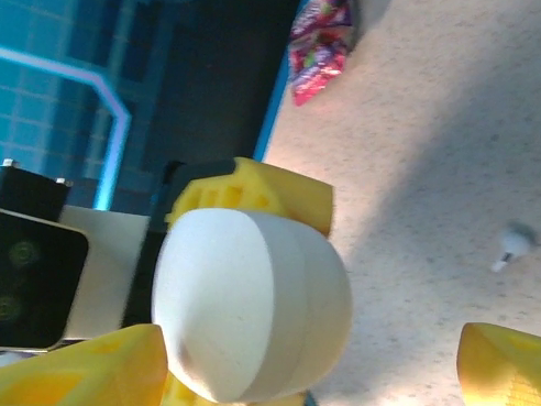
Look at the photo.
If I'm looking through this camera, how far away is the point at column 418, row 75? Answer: 381 mm
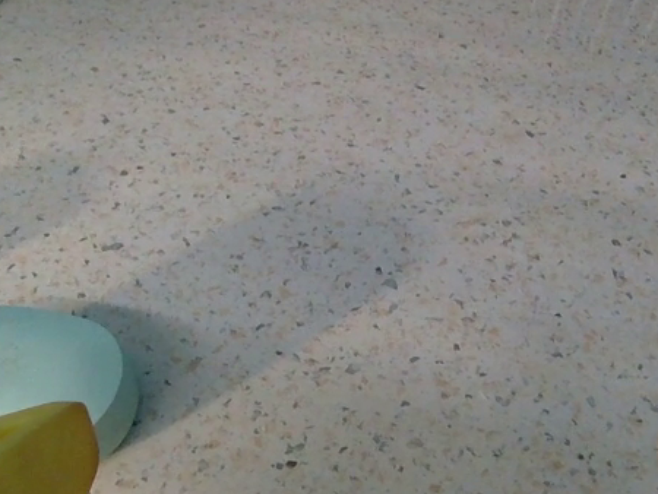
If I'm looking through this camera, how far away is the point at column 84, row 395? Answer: 151 mm
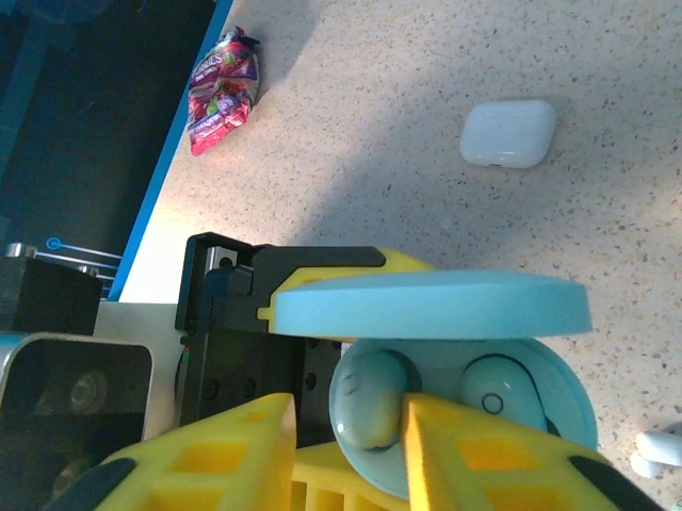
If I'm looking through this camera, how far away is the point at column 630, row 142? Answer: 243 mm
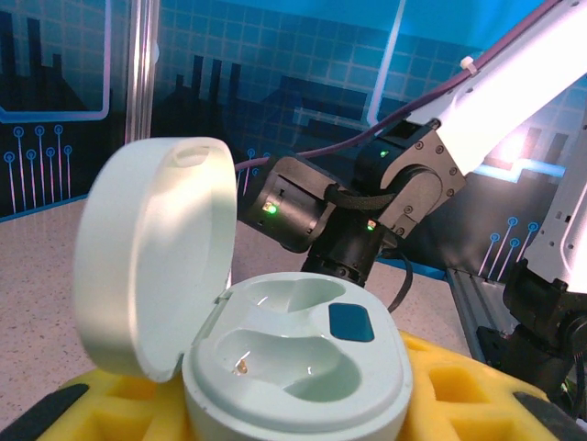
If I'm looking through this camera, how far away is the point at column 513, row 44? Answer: 280 mm
